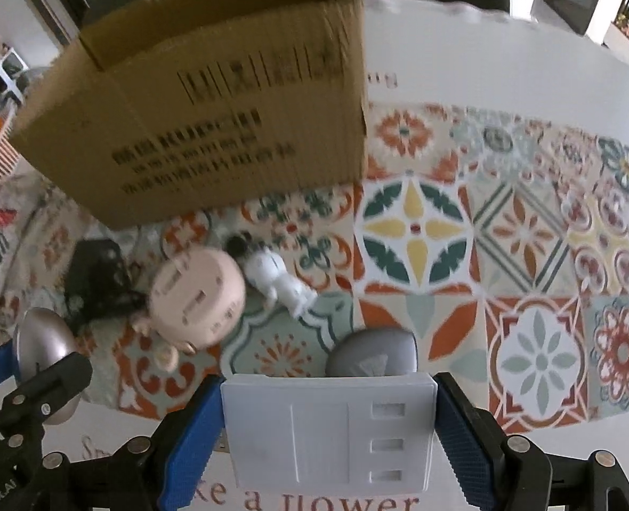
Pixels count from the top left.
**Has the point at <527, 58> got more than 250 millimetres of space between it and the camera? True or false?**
True.

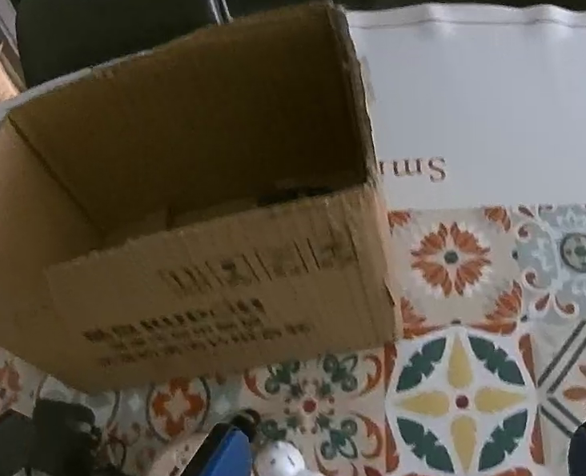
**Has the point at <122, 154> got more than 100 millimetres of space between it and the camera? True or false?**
True.

